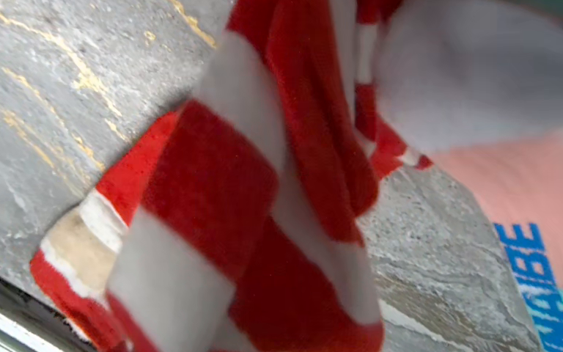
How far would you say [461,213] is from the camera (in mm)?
216

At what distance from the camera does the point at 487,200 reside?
0.167 metres

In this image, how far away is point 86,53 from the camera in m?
0.181

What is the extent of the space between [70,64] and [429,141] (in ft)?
0.435

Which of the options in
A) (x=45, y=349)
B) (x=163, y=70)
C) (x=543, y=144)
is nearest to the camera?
(x=543, y=144)

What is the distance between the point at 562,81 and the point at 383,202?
0.096 metres

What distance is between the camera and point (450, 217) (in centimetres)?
21.7

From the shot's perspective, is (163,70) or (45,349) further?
(45,349)

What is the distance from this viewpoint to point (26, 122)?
0.635 feet

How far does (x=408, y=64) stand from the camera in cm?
13.5

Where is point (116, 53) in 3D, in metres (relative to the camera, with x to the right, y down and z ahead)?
(-0.065, -0.045, 0.181)

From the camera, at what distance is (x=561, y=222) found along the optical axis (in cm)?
16.1

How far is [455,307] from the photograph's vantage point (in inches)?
9.33

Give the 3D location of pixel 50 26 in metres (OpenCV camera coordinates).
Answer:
(-0.091, -0.055, 0.175)

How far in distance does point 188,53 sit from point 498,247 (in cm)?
14.0

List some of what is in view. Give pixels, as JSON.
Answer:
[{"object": "red-and-white striped fabric sock", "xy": [220, 217]}]

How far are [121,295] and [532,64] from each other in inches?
4.02
